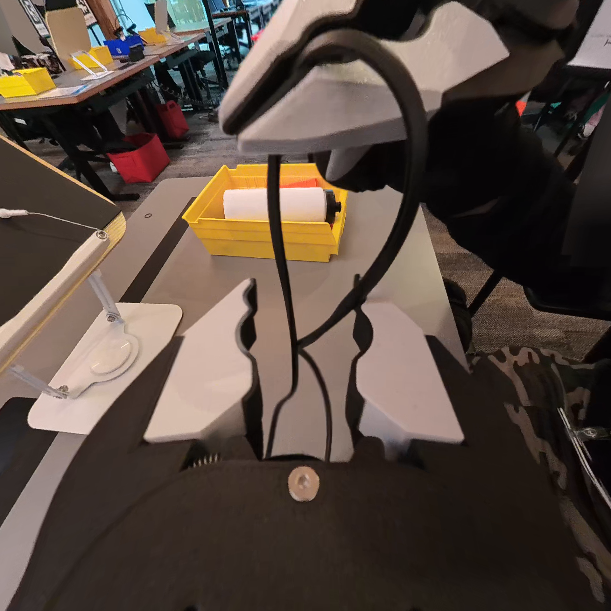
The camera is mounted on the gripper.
The distance from the camera to point [78, 307] comes out to 50.6 centimetres.
In the real scene, point [78, 307] and point [39, 516] are separated by 34.5 centimetres, point to point.
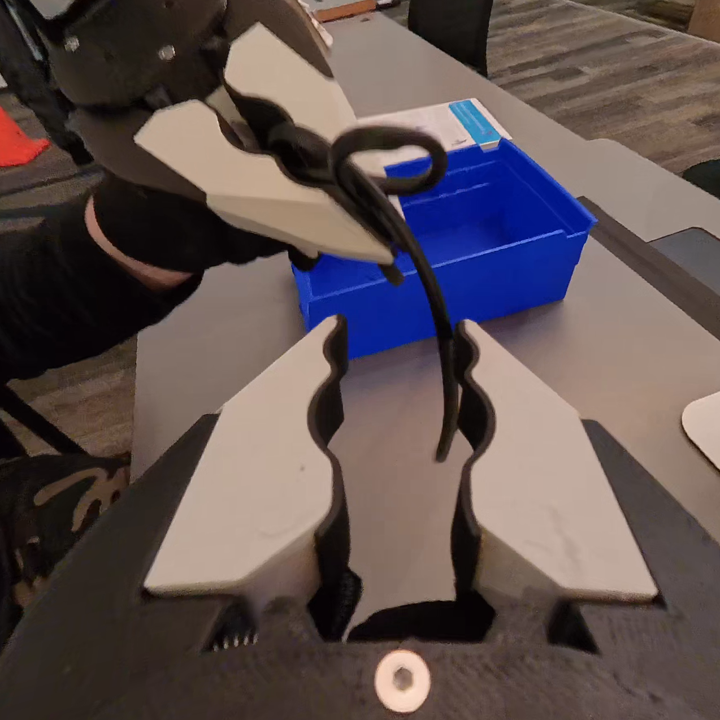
The distance from the camera to point [586, 128] comes out to 217.2 centimetres.
In the real scene, point [404, 130] and point [126, 220] are separated by 21.1 centimetres, point to point.
